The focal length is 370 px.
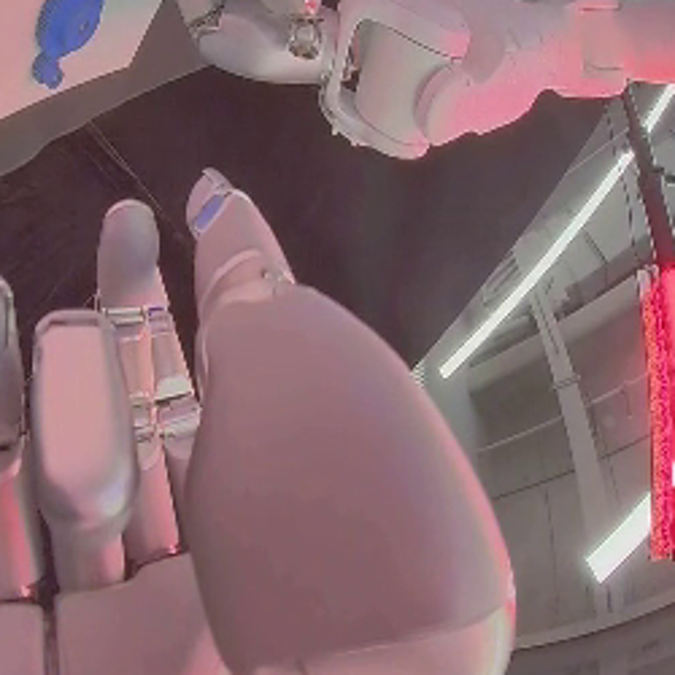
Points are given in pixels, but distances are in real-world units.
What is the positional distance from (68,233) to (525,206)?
149.9cm

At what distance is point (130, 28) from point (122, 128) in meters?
0.758

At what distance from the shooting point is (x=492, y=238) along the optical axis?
130.1 cm

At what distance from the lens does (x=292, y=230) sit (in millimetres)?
1122

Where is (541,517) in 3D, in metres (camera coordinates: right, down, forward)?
(1.622, 1.077, 2.546)

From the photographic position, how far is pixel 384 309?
4.222ft

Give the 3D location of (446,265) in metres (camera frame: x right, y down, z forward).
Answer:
(0.394, -0.199, 1.288)

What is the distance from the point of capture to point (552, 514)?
251.0 cm

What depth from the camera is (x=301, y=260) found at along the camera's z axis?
45.61 inches

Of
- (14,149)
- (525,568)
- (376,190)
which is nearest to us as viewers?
(14,149)

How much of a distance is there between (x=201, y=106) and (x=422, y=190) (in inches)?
28.68

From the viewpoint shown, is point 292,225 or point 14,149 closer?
point 14,149

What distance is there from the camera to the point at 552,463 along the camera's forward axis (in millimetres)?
2596

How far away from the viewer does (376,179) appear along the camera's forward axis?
1.127 metres

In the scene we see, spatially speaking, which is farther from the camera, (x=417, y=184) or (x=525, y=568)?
(x=525, y=568)

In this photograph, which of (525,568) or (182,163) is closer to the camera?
(182,163)

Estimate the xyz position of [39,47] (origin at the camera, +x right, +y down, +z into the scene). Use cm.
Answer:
(-20.9, -17.9, 17.3)

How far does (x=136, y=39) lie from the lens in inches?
12.06

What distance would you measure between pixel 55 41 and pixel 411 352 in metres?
1.309

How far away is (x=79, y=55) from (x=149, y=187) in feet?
2.676

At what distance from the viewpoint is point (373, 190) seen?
1138 mm

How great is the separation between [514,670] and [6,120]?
86.69 inches

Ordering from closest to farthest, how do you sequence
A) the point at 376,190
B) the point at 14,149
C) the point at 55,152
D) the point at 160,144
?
the point at 14,149
the point at 55,152
the point at 160,144
the point at 376,190
